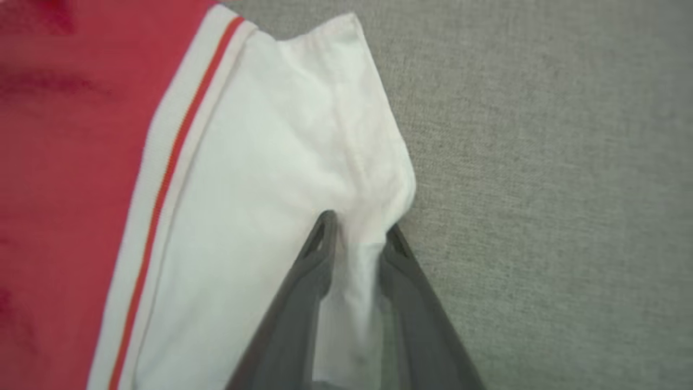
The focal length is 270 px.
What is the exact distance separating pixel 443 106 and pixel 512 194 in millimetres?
42

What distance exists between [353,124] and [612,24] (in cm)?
12.7

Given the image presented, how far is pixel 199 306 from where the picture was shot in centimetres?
9.7

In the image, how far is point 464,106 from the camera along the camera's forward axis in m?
0.10

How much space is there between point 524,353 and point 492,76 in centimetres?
10.4

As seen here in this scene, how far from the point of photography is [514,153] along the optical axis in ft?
0.33

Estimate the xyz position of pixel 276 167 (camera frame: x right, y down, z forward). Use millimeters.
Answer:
(-27, -10, 103)

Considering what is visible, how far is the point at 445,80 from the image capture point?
107mm

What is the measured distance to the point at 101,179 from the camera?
102 millimetres

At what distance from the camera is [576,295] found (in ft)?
0.30

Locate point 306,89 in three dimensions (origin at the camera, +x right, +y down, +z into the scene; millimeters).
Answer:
(-16, -42, 106)

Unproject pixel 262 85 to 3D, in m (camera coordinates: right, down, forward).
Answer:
(-0.034, -0.044, 0.107)

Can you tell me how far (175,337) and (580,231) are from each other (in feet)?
0.50

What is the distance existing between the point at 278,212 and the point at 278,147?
0.083 feet

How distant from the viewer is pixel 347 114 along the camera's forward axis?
0.10 meters

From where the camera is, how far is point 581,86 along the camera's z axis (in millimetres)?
106

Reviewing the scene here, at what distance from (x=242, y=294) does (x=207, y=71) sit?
88mm

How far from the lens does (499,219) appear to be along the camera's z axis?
0.10m
